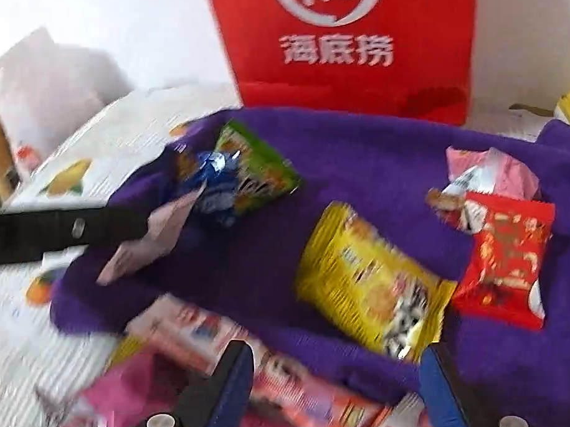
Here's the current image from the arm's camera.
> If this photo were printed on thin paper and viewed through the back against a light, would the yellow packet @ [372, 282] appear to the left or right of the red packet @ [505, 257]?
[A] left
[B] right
[B]
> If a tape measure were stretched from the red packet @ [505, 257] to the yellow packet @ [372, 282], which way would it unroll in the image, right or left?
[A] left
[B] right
[A]
